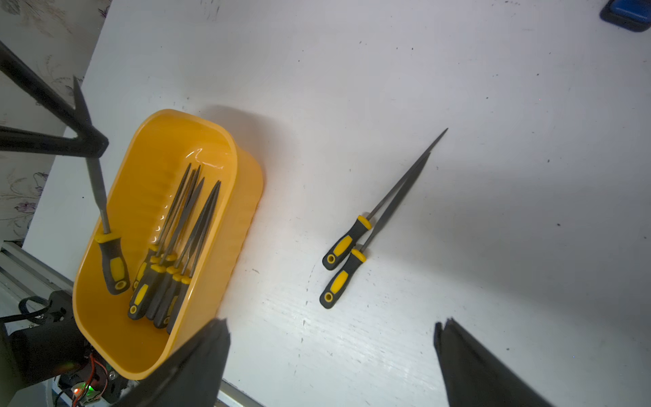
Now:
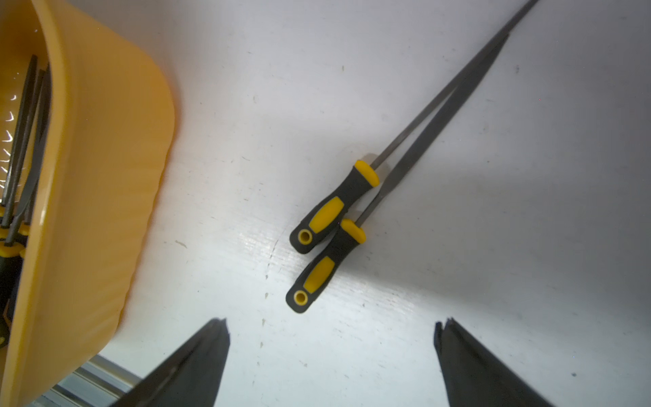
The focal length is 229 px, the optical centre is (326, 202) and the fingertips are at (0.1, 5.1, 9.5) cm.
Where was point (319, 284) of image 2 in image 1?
[339, 288]
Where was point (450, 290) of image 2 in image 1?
[421, 293]
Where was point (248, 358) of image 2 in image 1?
[292, 352]
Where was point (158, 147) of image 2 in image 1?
[248, 213]
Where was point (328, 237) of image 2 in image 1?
[344, 259]
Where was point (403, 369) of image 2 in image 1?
[397, 353]
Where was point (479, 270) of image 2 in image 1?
[436, 279]
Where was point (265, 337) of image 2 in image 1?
[305, 334]
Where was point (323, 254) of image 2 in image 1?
[341, 269]
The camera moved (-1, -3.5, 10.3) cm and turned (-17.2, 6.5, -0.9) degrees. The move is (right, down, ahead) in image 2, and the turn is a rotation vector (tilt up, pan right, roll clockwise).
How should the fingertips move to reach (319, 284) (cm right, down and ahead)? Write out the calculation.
Same point in image 1: (339, 288)
Lens distortion: small
Without the rotation = (339, 288) rotated by (17.2, -6.5, 0.9) degrees = (312, 215)
Shift in y = 215 - 284 = -69 px
Pixels from centre = 215 - 202 = 13 px
Depth = (focal length * move down - pixels from centre * move ahead) / shift = (229 * (-3.5) - 13 * 10.3) / (-69) = (-801.5 - 133.9) / (-69) = -935.4 / (-69) = 13.6 cm
Right of the camera: about -0.4 cm
Down from the camera: about 4.6 cm
Offset = (right, down, depth) - fingertips = (-0.4, 4.6, 13.6) - (0.1, 5.1, 9.5) = (-0.5, -0.5, 4.1) cm
Would closing now pinch that exact spot? no
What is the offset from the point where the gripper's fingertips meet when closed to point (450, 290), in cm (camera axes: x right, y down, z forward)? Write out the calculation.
Same point in image 1: (421, 293)
Lens distortion: small
Without the rotation = (421, 293) rotated by (17.2, -6.5, 0.9) degrees = (386, 219)
Shift in y = 219 - 290 = -71 px
Pixels from centre = 219 - 202 = 17 px
Depth = (focal length * move down - pixels from centre * move ahead) / shift = (229 * (-3.5) - 17 * 10.3) / (-71) = (-801.5 - 175.1) / (-71) = -976.6 / (-71) = 13.8 cm
Right of the camera: about 7.5 cm
Down from the camera: about 5.0 cm
Offset = (right, down, depth) - fingertips = (7.5, 5.0, 13.8) - (0.1, 5.1, 9.5) = (7.4, -0.1, 4.3) cm
Would closing now pinch that exact spot? no
